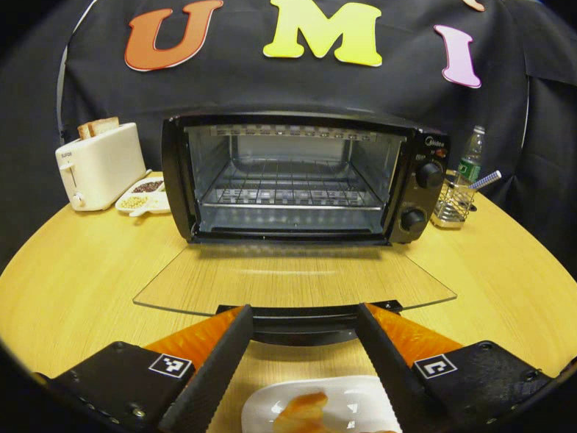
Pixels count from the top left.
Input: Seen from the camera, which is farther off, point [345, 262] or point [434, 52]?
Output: Point [434, 52].
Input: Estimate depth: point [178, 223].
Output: Approximately 271 mm.
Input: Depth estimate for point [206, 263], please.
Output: Approximately 281 mm.
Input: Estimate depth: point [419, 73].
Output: Approximately 483 mm.
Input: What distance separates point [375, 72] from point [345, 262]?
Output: Approximately 585 mm.
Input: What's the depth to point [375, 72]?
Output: Approximately 503 mm.
